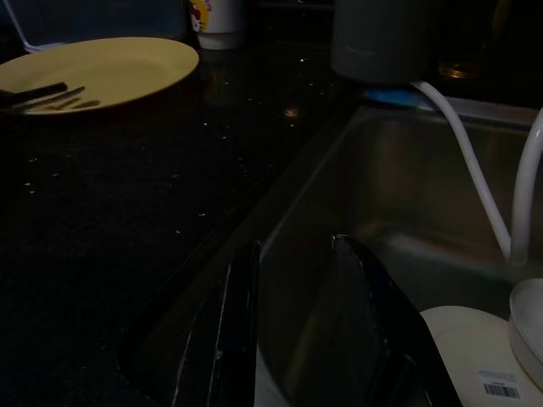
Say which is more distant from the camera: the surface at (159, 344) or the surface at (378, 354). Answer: The surface at (159, 344) is the farther one.
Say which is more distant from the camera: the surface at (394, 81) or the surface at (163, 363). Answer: The surface at (394, 81) is the farther one.
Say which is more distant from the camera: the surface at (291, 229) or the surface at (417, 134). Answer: The surface at (417, 134) is the farther one.
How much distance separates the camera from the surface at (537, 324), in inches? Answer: I'd say 12.5 inches.
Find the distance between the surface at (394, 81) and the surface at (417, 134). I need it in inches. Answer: It's about 2.5 inches.
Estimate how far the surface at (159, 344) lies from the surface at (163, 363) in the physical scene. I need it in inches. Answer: Around 0.4 inches, point to point.
